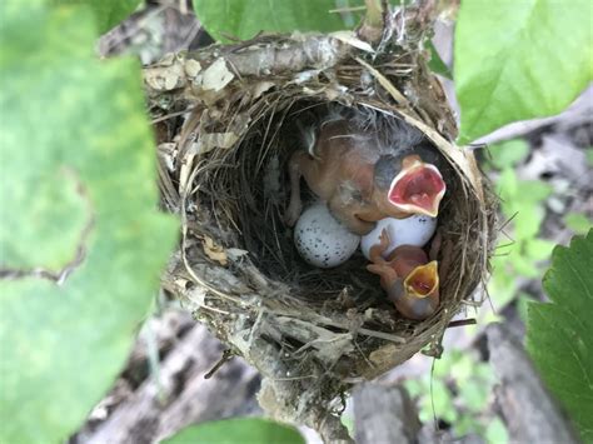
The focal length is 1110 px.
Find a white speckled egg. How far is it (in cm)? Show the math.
Pixel: (400, 233)
Edge pixels: (360, 243), (435, 224)
Span in pixels = √((435 − 360)² + (243 − 224)²) = 77 px
True span ≈ 2.0 cm
Distance = focal length × true span / span in pixels = 1110 × 2.0 / 77 = 28.8 cm
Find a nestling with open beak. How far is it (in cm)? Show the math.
Pixel: (364, 178)
Edge pixels: (289, 166), (444, 189)
Span in pixels = √((444 − 289)² + (189 − 166)²) = 157 px
True span ≈ 3.9 cm
Distance = focal length × true span / span in pixels = 1110 × 3.9 / 157 = 27.6 cm
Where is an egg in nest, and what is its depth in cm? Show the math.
Pixel: (323, 238)
Edge pixels: (300, 216), (347, 259)
Span in pixels = √((347 − 300)² + (259 − 216)²) = 64 px
True span ≈ 1.6 cm
Distance = focal length × true span / span in pixels = 1110 × 1.6 / 64 = 27.8 cm
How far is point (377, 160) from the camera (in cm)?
27.7
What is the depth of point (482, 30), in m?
0.193
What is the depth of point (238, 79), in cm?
23.2
